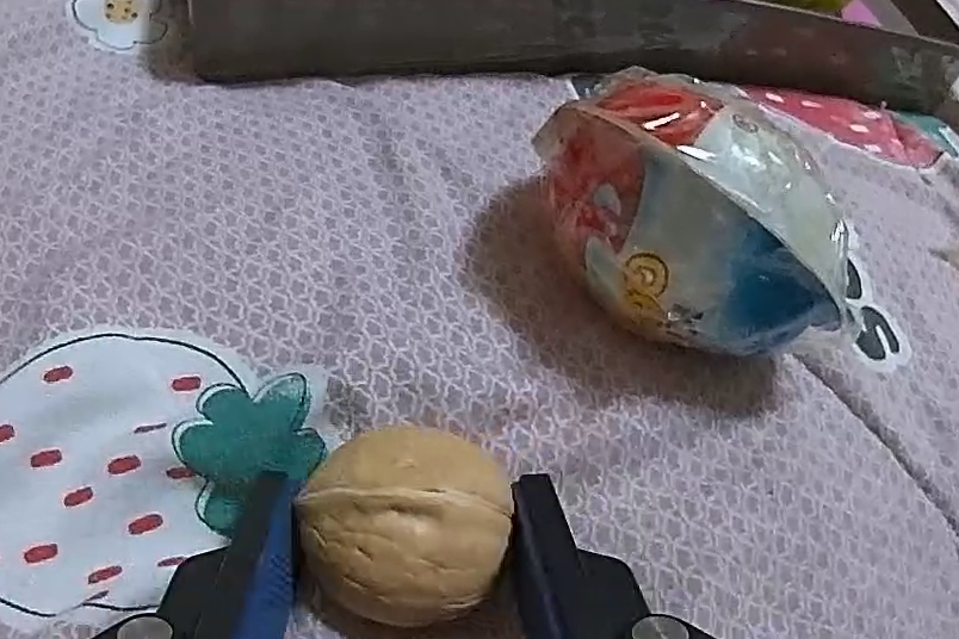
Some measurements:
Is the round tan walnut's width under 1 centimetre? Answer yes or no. No.
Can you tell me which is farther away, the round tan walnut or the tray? tray
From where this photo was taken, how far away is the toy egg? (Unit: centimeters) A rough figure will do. 12
